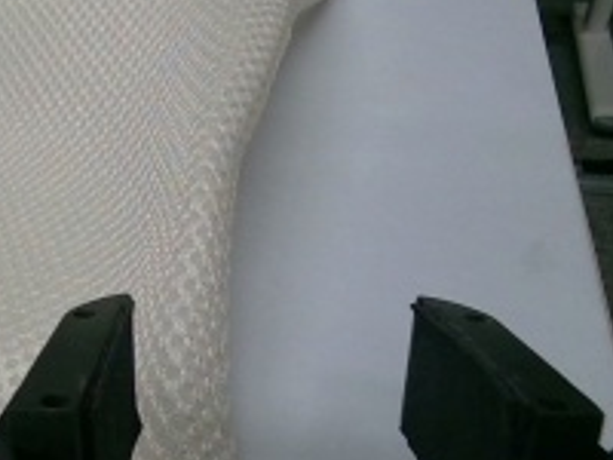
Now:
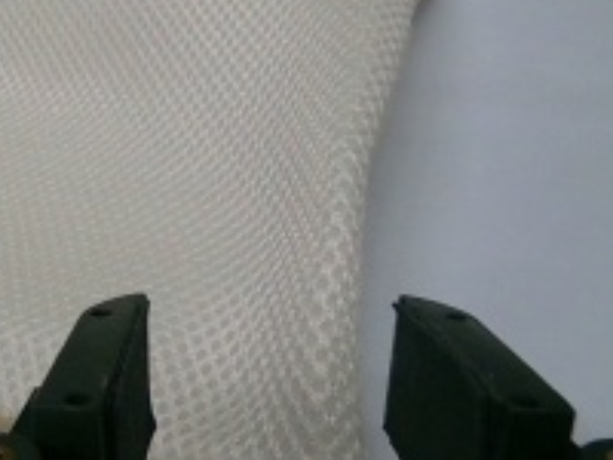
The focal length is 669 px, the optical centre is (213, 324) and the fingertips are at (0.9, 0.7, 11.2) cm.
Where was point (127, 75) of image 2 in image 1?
[12, 91]
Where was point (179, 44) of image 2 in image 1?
[62, 57]
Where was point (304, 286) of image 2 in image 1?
[164, 274]
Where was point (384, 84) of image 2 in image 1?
[252, 76]
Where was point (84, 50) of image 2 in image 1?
out of view
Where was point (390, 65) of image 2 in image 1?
[259, 59]
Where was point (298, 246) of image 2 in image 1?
[164, 239]
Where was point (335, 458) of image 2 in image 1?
[191, 448]
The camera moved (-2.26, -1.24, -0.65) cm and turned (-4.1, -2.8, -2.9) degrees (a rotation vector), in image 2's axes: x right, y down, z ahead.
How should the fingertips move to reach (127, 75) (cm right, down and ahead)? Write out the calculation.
In image 1: (12, 91)
Lens distortion: small
Corrected for the turn = (12, 91) rotated by (4.1, 2.8, 2.9) degrees = (55, 30)
Shift in x = 55 - 127 = -72 px
Pixels from centre = 55 - 213 = -158 px
Depth = (focal length * move right - pixels from centre * move ahead) / shift = (669 * (-2.26) - (-158) * (-0.65)) / (-72) = (-1511.94 - 102.7) / (-72) = -1614.64 / (-72) = 22.4 cm
Right of the camera = (x - centre x) * depth / focal length = (127 - 213) * 22.4 / 669 = -2.9 cm
Down from the camera = (y - centre y) * depth / focal length = (75 - 324) * 22.4 / 669 = -8.3 cm
From the fingertips = (right, down, depth) - fingertips = (-2.9, -8.3, 22.4) - (0.9, 0.7, 11.2) = (-3.8, -9.0, 11.2) cm
Would closing now pinch that exact spot? no
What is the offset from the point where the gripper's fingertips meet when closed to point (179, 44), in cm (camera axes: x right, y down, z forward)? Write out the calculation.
In image 1: (62, 57)
Lens distortion: small
Corrected for the turn = (62, 57) rotated by (4.1, 2.8, 2.9) degrees = (107, -4)
Shift in x = 107 - 179 = -72 px
Pixels from centre = 107 - 213 = -106 px
Depth = (focal length * move right - pixels from centre * move ahead) / shift = (669 * (-2.26) - (-106) * (-0.65)) / (-72) = (-1511.94 - 68.9) / (-72) = -1580.84 / (-72) = 22.0 cm
Right of the camera = (x - centre x) * depth / focal length = (179 - 213) * 22.0 / 669 = -1.1 cm
Down from the camera = (y - centre y) * depth / focal length = (44 - 324) * 22.0 / 669 = -9.2 cm
From the fingertips = (right, down, depth) - fingertips = (-1.1, -9.2, 22.0) - (0.9, 0.7, 11.2) = (-2.0, -9.9, 10.8) cm
Would closing now pinch that exact spot? no
